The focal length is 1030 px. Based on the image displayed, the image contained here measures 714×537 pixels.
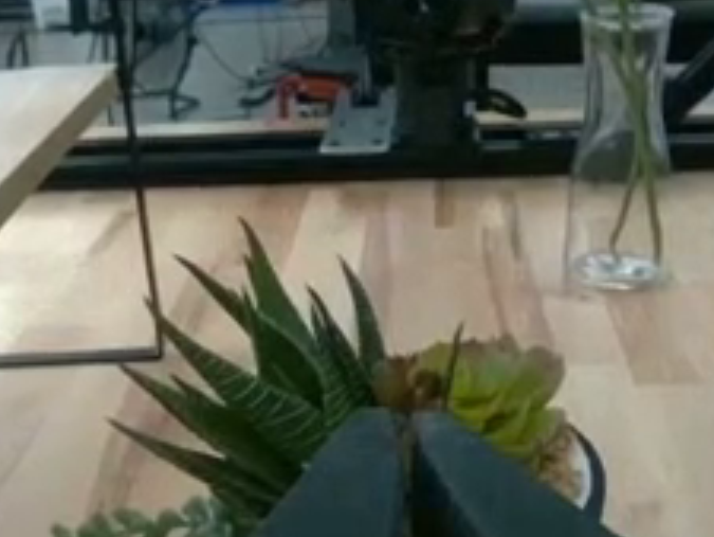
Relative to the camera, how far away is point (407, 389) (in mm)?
295

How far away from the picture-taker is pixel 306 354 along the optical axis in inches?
11.74

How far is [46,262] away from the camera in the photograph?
0.673 metres

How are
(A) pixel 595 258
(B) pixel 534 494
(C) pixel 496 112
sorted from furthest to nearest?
(C) pixel 496 112 → (A) pixel 595 258 → (B) pixel 534 494

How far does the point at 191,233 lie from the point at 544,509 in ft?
2.110

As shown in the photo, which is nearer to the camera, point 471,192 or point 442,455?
point 442,455

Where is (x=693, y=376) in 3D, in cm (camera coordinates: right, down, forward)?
(15.9, 5.1, 49.3)

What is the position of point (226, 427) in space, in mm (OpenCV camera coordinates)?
(-38, 46, 299)

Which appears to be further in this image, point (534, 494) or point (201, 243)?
point (201, 243)

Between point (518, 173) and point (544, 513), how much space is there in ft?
2.367

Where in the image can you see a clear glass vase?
[620, 173]

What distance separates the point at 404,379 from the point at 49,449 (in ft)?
0.795

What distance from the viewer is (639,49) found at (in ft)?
1.748

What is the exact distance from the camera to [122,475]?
452mm

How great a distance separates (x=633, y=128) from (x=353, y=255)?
0.190 meters

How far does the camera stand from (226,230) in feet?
2.330

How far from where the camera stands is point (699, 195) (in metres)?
0.714

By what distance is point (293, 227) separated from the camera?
2.304 feet
